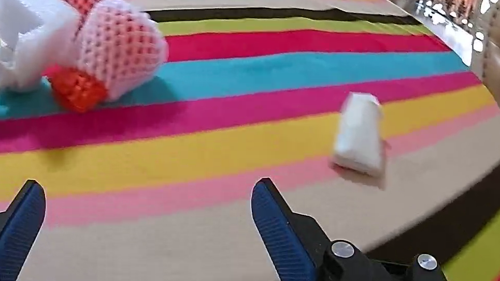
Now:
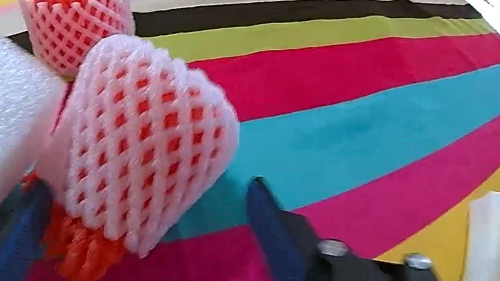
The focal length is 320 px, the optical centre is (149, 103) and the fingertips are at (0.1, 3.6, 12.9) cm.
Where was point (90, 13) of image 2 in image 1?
out of view
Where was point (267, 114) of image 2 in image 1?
[198, 59]
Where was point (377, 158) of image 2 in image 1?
[271, 83]
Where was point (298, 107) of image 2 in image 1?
[221, 57]
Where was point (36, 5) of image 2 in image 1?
out of view
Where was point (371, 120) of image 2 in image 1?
[272, 66]
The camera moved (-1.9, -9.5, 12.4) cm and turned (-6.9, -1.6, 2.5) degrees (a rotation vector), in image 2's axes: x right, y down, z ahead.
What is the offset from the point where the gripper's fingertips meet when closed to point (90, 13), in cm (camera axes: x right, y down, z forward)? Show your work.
Match in image 1: out of view, so can't triangulate
Estimated depth ≈ 19.7 cm
Right of the camera ≈ -3.8 cm
Down from the camera ≈ -5.8 cm
Offset = (right, down, depth) − fingertips = (-3.8, -5.8, 19.7) − (0.1, 3.6, 12.9) = (-3.9, -9.4, 6.8) cm
If I closed now, would that point be between the fingertips? no
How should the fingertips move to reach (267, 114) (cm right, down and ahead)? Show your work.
Match in image 1: (198, 59)
Lens distortion: small
With the camera's turn undone = (198, 59) rotated by (6.9, 1.6, -2.5) degrees = (206, 16)
Shift in y = 16 − 114 = -98 px
Pixels from centre = 16 − 103 = -87 px
Depth = (focal length × move down − pixels from centre × move ahead) / shift = (320 × (-9.5) − (-87) × 12.4) / (-98) = (-3040 − (-1078.8)) / (-98) = -1961.2 / (-98) = 20.0 cm
Right of the camera ≈ 7.7 cm
Down from the camera ≈ 0.7 cm
Offset = (right, down, depth) − fingertips = (7.7, 0.7, 20.0) − (0.1, 3.6, 12.9) = (7.6, -2.9, 7.1) cm
If I closed now, would that point be between the fingertips? no
